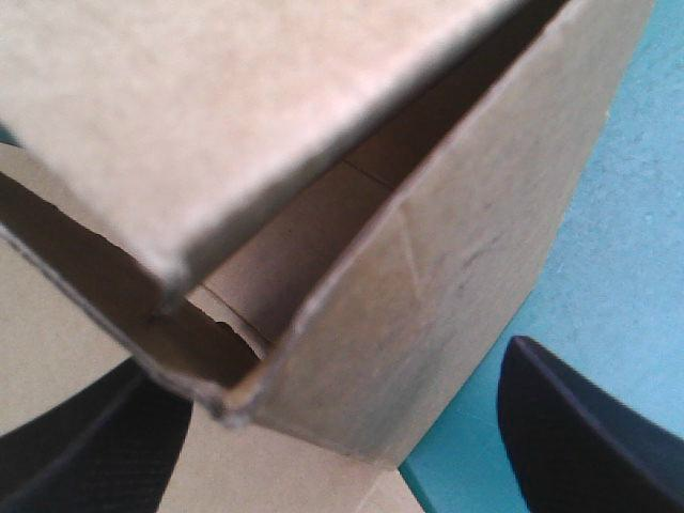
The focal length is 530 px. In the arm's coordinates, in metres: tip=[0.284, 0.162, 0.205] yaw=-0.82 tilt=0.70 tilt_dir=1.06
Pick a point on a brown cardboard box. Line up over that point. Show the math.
Brown cardboard box: at (414, 155)
Where the gripper would land: (408, 383)
Gap right in the picture ≈ 0.006 m
Gap up in the picture ≈ 0.106 m
Picture right, in the arm's axes = (cos(yaw), sin(yaw)) = (cos(-0.82), sin(-0.82)) = (0.682, -0.731)
Picture up, in the arm's axes = (-sin(yaw), cos(yaw)) = (0.731, 0.682)
Move = gap right × picture right + gap up × picture up = 0.006 × (0.682, -0.731) + 0.106 × (0.731, 0.682) = (0.082, 0.068) m
New position = tip + move = (0.284, 0.162) + (0.082, 0.068) = (0.366, 0.230) m
Distance to move = √(0.082² + 0.068²) = 0.107 m
Lined up already (within 0.02 m)? 0.107 ≥ 0.02, so no
